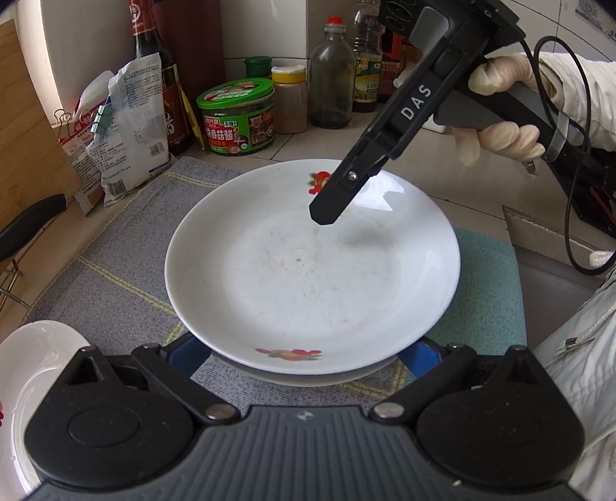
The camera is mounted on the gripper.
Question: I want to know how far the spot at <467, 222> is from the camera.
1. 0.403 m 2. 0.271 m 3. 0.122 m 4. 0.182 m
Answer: 2. 0.271 m

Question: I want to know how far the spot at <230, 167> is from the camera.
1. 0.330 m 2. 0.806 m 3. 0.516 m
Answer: 1. 0.330 m

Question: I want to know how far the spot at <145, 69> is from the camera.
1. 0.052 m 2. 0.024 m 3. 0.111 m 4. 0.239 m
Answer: 4. 0.239 m

